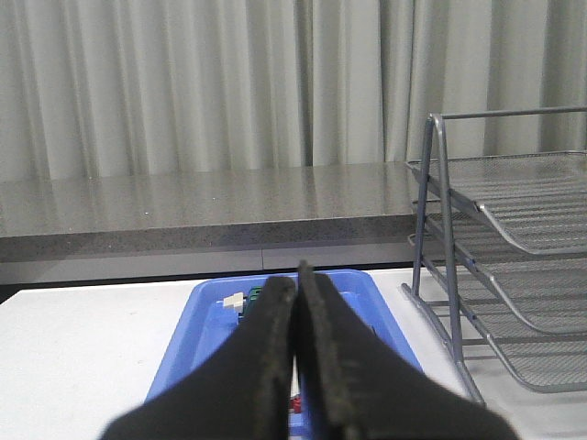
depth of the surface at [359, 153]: 48.1 in.
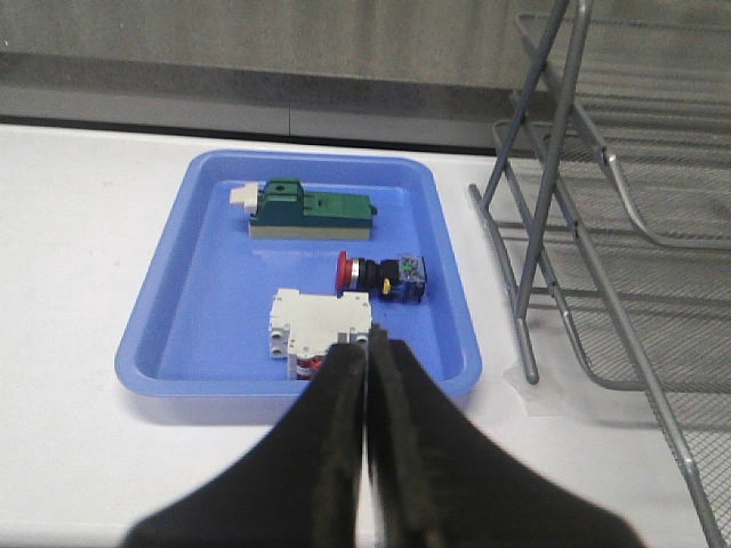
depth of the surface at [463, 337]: 16.9 in.
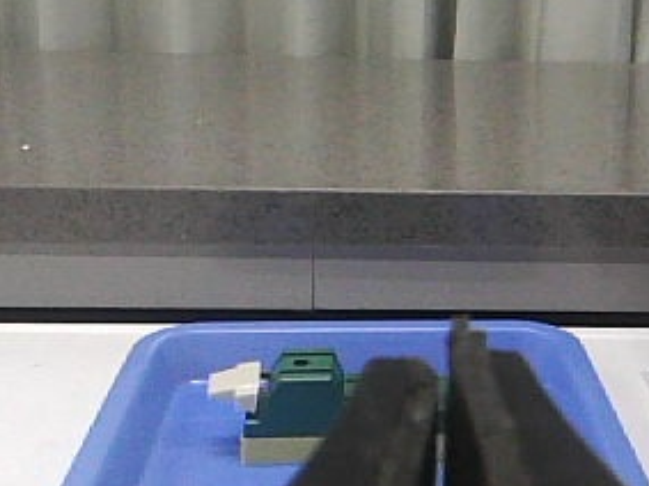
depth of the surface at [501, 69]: 45.4 in.
